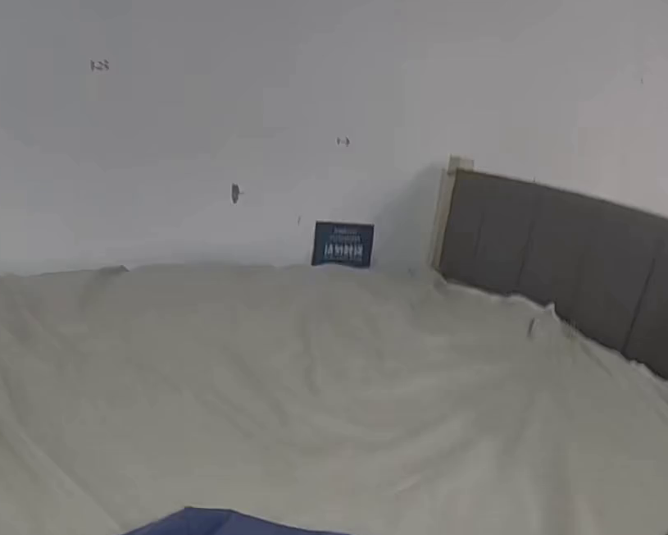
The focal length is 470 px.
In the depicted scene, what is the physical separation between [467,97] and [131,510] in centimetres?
135.0

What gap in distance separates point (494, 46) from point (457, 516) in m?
1.364

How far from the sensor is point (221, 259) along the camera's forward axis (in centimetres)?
113.5

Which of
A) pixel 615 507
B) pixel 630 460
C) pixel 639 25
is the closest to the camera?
pixel 615 507

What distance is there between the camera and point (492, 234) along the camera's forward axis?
1.114m

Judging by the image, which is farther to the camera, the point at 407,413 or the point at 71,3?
the point at 71,3

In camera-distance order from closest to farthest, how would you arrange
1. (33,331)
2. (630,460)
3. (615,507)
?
(615,507), (630,460), (33,331)

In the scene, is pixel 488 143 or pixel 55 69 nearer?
pixel 55 69

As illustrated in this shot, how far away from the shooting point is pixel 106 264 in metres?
1.010

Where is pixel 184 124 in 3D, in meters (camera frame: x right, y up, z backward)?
(-0.336, 0.338, -1.015)

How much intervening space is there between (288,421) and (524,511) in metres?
0.267

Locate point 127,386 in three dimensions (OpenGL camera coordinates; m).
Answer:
(-0.241, -0.135, -0.495)

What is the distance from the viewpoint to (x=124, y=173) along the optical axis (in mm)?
982

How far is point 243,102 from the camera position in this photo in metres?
1.063

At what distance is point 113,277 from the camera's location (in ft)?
2.887

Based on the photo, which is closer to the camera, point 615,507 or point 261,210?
point 615,507

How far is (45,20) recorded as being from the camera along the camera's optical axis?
0.812 meters

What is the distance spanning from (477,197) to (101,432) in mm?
1038

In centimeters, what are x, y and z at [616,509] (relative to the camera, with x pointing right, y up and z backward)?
(31.5, -24.6, -40.3)

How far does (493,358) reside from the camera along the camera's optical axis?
0.720 metres

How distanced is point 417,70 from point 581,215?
0.618 m

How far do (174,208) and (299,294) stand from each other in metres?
0.385

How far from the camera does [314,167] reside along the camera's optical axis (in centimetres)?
118.4
